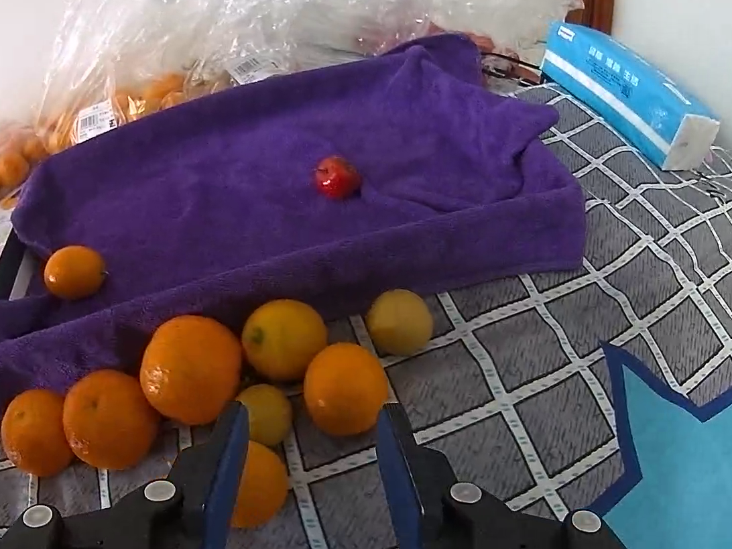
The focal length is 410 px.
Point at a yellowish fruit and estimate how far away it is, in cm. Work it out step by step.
Pixel: (397, 320)
Edge pixels: (386, 292), (413, 353)
Size in pixels = √((413 − 386)² + (353 − 292)²) = 67 px
True size ≈ 2.6 cm
Distance = focal length × true size ÷ size in pixels = 410 × 2.6 ÷ 67 = 15.9 cm
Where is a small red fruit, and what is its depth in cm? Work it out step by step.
Pixel: (337, 180)
Edge pixels: (320, 162), (353, 194)
Size in pixels = √((353 − 320)² + (194 − 162)²) = 46 px
True size ≈ 2.6 cm
Distance = focal length × true size ÷ size in pixels = 410 × 2.6 ÷ 46 = 23.2 cm
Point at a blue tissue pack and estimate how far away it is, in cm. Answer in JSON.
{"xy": [631, 104], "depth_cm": 21.2}
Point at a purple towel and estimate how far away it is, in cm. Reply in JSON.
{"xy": [203, 210], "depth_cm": 24.0}
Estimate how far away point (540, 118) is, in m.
0.19
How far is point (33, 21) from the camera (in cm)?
29.5
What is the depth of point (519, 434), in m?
0.14
